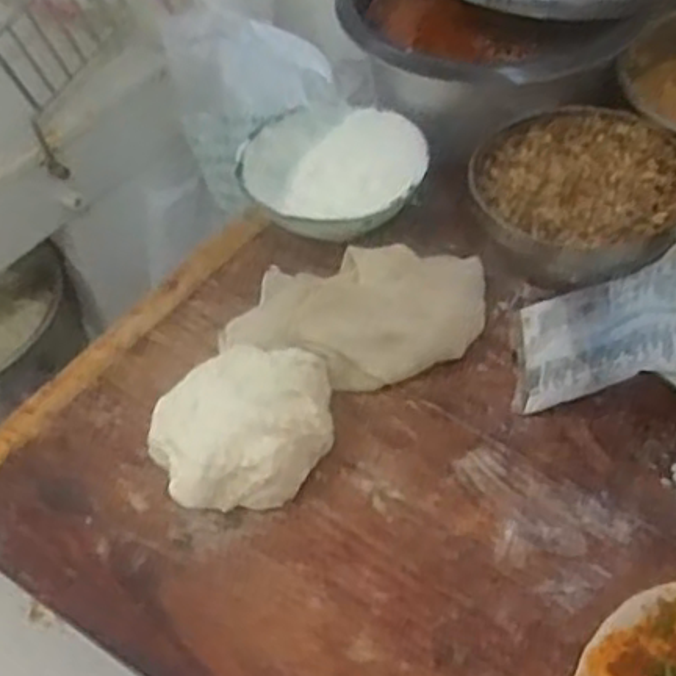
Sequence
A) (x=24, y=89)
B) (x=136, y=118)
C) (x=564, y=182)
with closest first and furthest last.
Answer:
(x=564, y=182)
(x=24, y=89)
(x=136, y=118)

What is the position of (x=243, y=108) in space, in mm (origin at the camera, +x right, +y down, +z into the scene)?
(-128, -312, 1329)

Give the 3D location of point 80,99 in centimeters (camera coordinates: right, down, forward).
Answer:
(-32.4, -30.0, 124.1)

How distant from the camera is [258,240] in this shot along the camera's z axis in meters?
0.907

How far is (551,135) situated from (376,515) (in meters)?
0.352

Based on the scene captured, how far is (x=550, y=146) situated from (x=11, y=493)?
507 mm

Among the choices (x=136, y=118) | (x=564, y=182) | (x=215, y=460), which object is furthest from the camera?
(x=136, y=118)

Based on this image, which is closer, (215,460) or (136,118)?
(215,460)

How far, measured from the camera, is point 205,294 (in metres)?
0.872

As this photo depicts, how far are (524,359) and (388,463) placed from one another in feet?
0.467

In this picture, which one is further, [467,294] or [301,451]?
[467,294]

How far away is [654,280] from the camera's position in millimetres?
709

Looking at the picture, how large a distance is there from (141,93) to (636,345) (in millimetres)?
859

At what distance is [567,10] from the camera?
79.2 cm

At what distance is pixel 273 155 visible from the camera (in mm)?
922

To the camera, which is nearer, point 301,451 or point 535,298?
point 301,451

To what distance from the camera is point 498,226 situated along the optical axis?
0.764m

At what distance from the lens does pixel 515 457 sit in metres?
0.706

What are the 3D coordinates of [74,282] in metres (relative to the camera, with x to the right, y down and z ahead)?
(-0.360, -0.075, 1.332)

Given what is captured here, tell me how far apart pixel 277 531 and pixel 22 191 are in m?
0.727

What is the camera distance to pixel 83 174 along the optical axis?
128.6 centimetres

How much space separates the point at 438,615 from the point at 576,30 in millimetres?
490

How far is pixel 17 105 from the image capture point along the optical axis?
1175 mm
